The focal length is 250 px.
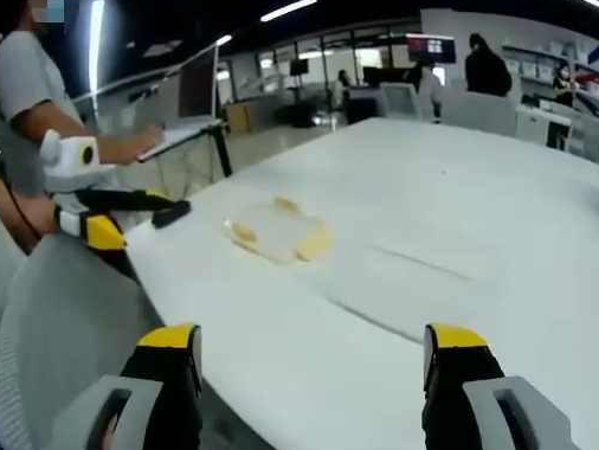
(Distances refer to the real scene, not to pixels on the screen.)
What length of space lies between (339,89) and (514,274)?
5406 millimetres

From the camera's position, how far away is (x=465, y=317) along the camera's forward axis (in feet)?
0.699

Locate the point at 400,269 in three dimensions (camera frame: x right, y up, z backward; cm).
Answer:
(12.7, -5.8, -29.6)

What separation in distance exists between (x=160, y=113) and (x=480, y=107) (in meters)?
5.584

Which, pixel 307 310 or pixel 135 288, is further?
pixel 135 288

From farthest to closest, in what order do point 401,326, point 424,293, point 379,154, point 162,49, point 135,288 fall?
point 162,49 > point 379,154 > point 135,288 > point 424,293 > point 401,326

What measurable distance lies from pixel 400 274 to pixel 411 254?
0.044 metres

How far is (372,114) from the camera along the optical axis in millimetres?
3725

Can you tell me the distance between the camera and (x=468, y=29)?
104.42 inches

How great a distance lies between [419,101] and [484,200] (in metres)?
2.061

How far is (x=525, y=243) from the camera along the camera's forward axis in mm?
271

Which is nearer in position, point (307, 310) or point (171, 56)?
point (307, 310)

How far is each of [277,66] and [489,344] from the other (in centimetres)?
587.5

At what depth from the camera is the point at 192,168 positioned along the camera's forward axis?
1040mm

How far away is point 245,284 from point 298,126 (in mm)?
4936

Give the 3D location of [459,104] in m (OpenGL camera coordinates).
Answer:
(0.929, 0.686, -1.111)

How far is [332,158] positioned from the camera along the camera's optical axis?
68.8 centimetres

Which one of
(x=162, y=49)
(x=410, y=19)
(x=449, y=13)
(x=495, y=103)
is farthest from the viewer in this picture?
(x=162, y=49)

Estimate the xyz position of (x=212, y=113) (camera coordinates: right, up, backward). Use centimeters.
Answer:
(-25.5, 31.8, -64.1)

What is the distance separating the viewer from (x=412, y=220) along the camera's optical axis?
37.8cm

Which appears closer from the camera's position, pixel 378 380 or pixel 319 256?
pixel 378 380

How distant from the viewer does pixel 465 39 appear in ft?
9.173

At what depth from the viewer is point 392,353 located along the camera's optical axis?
0.205 metres
